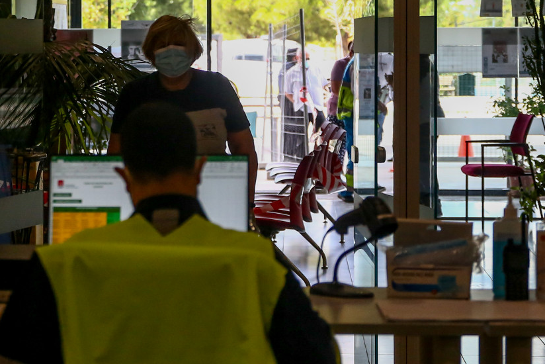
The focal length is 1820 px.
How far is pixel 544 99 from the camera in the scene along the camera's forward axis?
54.3 ft

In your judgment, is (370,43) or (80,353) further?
(370,43)

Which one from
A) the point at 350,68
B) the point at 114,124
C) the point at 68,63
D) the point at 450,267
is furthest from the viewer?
the point at 350,68

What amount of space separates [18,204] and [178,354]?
524cm

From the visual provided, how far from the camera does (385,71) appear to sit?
671 cm

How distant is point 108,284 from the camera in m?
2.56

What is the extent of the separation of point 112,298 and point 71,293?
7 cm

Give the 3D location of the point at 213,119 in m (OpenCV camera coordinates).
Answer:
(-0.21, -0.23, 6.65)

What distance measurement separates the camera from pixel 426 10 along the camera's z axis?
21.2ft

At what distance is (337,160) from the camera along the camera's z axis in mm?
13322

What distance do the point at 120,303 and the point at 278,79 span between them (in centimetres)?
2169

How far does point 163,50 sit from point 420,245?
2.08 m

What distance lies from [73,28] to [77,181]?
9002 mm

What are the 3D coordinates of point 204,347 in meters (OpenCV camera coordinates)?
(-0.10, 0.24, 2.59)

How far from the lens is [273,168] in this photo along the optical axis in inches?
624

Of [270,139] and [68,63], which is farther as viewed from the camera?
[270,139]

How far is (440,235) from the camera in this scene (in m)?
4.47

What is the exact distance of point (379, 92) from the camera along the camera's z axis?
6807mm

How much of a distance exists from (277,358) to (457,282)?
5.67 ft

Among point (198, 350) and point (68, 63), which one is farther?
point (68, 63)

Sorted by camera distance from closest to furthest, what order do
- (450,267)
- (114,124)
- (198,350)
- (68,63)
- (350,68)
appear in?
(198,350) < (450,267) < (114,124) < (68,63) < (350,68)

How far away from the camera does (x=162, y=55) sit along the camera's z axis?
6.32m

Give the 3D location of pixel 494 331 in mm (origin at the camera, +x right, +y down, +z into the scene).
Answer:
(482, 325, 3956)
